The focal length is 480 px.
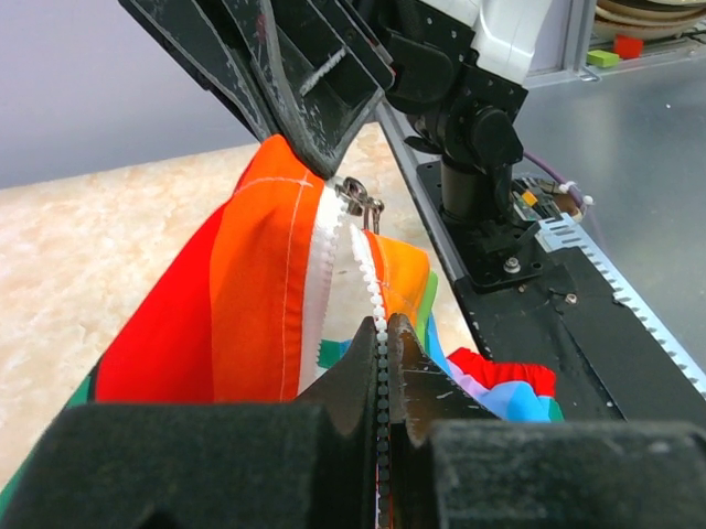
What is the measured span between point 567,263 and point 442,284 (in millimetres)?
104

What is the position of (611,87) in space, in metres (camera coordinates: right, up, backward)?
(0.350, 0.239, -0.616)

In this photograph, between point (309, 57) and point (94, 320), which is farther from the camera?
point (94, 320)

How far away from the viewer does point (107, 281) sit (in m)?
0.459

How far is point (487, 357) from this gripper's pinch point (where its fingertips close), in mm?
207

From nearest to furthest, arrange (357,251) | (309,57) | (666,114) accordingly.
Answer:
(357,251)
(309,57)
(666,114)

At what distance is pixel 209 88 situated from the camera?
18.8 centimetres

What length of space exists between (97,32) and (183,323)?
1.963ft

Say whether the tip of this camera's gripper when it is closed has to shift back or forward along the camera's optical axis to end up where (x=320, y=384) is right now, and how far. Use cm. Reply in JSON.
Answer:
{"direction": "back", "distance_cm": 5.6}

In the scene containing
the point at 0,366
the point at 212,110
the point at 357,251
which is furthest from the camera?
the point at 212,110

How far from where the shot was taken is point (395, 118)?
25.05 inches

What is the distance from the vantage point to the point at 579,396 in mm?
295

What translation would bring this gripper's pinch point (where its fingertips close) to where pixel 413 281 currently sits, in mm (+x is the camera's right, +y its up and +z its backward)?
(9, 14, -5)

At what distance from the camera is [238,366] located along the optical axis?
13.1 centimetres

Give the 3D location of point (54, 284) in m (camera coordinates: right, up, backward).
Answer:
(-0.280, -0.019, -0.466)

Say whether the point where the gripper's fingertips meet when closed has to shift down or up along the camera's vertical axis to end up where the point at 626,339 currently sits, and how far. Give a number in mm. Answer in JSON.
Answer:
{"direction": "down", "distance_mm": 33}

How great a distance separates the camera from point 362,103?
0.201 meters

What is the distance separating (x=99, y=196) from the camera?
581mm

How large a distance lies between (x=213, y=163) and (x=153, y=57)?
0.151 metres

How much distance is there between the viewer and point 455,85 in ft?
1.091

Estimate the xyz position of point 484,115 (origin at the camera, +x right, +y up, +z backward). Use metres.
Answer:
(0.095, 0.107, -0.336)

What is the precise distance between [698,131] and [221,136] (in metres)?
0.598

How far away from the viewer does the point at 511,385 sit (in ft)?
0.924

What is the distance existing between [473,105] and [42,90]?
56.2 centimetres

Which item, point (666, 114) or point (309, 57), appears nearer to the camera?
point (309, 57)

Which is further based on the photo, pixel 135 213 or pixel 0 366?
pixel 135 213
